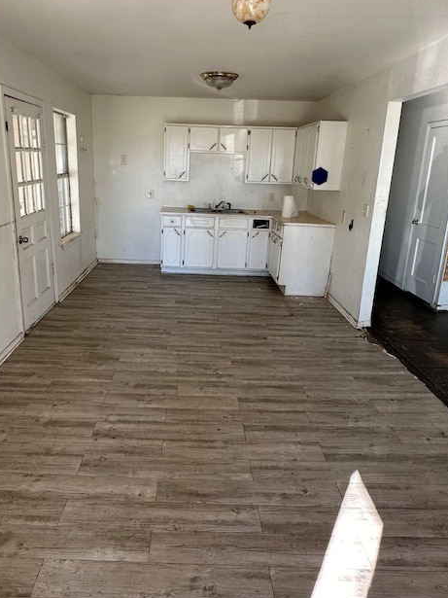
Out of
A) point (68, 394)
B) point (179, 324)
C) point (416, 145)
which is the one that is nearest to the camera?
point (68, 394)

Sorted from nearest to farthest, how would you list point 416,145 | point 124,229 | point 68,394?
point 68,394, point 416,145, point 124,229

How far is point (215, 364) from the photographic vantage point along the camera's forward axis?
327 centimetres

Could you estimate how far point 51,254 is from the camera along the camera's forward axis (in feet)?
13.2

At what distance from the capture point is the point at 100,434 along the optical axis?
2.35m

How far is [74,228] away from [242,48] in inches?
126

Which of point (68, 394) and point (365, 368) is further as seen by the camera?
point (365, 368)

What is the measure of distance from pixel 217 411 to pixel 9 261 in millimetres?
2109

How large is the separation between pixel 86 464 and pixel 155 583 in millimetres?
754

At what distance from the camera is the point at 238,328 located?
4001 millimetres

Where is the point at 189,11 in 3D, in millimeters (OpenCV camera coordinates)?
(-219, -1793, 2248)

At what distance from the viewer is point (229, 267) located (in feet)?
18.5

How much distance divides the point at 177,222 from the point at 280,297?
1.78 metres

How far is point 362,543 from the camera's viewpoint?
186 centimetres

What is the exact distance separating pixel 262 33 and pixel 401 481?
118 inches

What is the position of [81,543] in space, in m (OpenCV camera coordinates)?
(-0.62, 1.05, 1.70)

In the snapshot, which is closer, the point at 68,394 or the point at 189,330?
the point at 68,394

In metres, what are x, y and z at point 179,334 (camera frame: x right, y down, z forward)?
(-0.45, 0.33, 3.77)

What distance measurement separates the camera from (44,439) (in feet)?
7.44

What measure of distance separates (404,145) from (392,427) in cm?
410

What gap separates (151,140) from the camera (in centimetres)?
556

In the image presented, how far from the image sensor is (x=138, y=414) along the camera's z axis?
2559 millimetres
